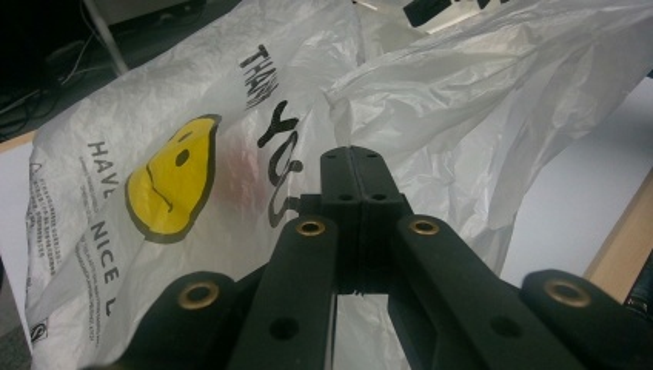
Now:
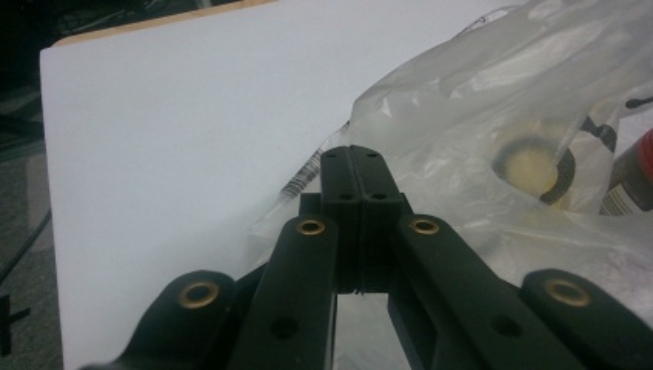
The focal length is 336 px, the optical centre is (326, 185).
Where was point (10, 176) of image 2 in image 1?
out of view
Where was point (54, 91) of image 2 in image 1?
out of view
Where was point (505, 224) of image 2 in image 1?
hidden
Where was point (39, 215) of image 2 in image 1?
out of view
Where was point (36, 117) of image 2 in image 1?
out of view
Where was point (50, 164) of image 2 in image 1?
out of view
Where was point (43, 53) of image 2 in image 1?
out of view
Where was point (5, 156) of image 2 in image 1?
out of view
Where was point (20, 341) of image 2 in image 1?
out of view
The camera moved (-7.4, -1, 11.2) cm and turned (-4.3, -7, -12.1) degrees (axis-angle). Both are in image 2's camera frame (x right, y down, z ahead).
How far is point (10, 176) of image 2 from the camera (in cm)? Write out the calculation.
Same point in image 1: out of view, so can't triangulate
Depth ≈ 105.0 cm
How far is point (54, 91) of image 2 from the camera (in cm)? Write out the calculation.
Same point in image 1: out of view, so can't triangulate
Depth ≈ 26.3 cm
